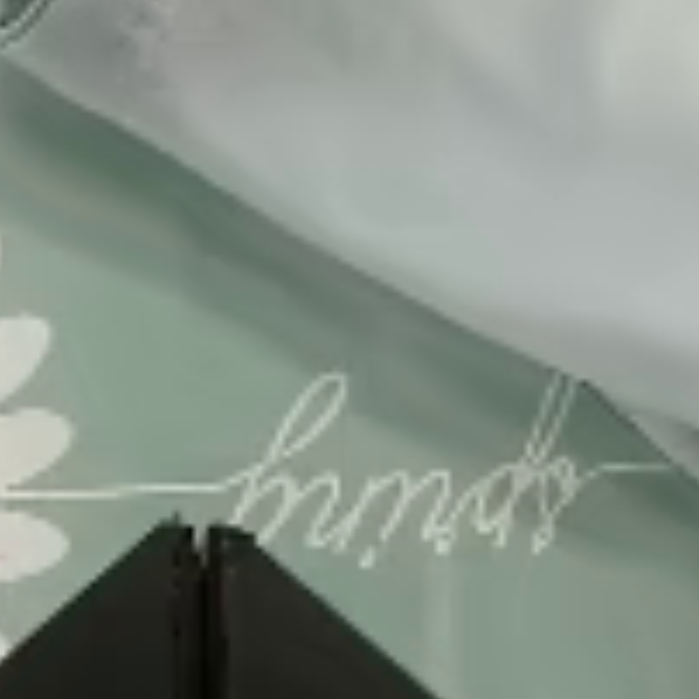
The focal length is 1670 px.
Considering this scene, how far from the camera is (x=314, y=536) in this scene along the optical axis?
1.113 ft

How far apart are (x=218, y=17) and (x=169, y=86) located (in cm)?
1.4

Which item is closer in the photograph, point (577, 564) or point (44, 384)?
point (44, 384)

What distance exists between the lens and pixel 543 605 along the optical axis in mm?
379

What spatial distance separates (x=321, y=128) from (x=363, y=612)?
0.11 m

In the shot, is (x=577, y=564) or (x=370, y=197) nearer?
(x=370, y=197)

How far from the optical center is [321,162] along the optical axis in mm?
294

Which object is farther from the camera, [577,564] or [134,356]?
[577,564]

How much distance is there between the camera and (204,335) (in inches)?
12.53

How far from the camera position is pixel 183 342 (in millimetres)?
316

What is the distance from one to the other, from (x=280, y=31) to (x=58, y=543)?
10.2cm

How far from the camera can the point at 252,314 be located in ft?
1.06

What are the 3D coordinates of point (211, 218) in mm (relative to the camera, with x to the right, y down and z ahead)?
(-26, -25, 316)

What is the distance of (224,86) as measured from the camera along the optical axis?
0.28m

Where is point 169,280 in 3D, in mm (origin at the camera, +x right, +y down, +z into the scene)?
(-34, -13, 313)

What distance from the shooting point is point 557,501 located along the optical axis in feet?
1.24

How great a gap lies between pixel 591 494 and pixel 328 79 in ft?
0.46

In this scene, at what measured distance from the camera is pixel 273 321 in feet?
1.07

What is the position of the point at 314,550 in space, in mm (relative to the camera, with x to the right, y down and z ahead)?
(-7, 41, 340)

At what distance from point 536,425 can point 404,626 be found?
5.4 cm

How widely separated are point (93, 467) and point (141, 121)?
68 millimetres
